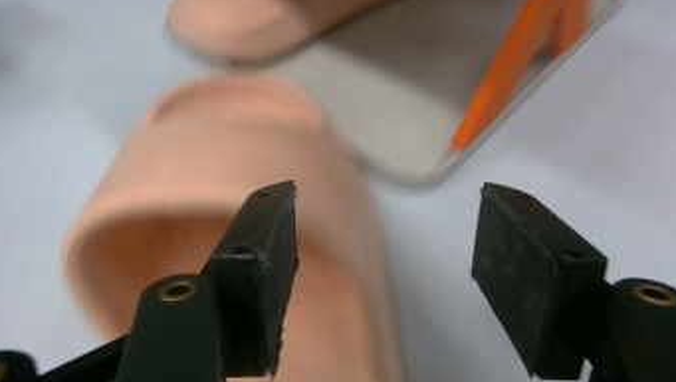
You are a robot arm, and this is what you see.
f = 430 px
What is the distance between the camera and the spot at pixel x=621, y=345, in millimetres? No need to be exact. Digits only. 60
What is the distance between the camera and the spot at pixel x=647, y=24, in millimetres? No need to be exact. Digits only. 297
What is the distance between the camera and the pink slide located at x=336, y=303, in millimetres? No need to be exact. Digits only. 172
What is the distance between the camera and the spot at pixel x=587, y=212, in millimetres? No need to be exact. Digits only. 204
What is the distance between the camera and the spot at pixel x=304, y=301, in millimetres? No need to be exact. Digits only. 175
